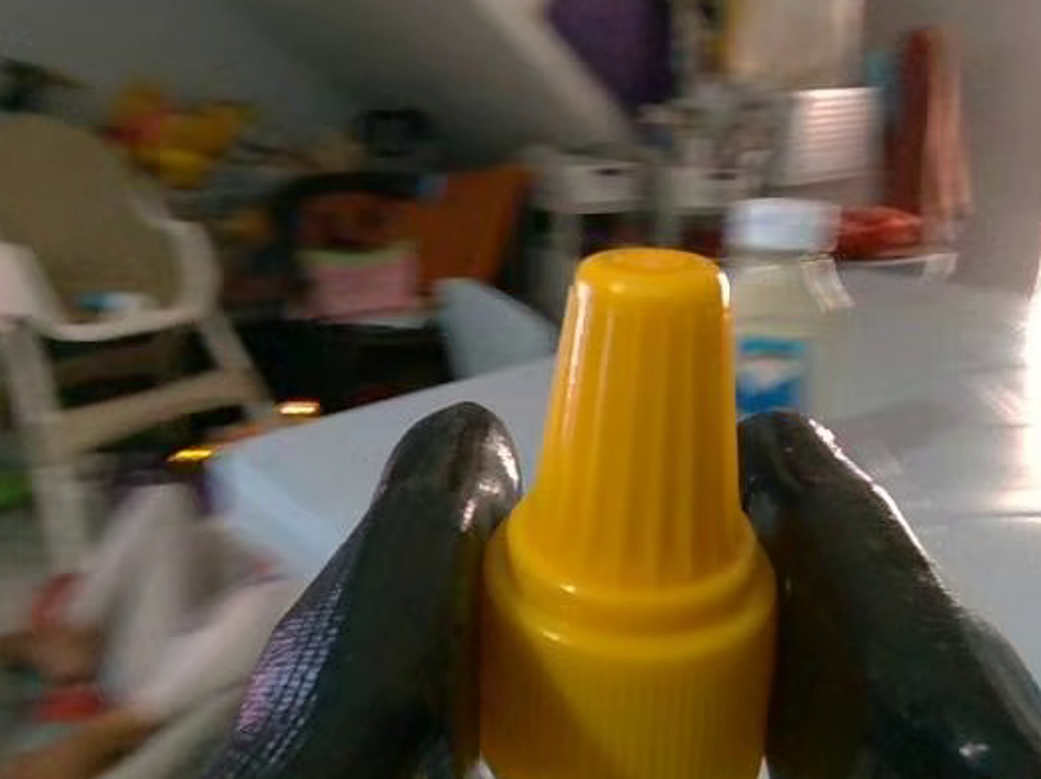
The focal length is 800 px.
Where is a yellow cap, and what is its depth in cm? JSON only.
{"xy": [630, 584], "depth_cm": 6.5}
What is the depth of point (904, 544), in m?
0.070
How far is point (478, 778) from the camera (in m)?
0.073
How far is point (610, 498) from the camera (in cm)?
6.5
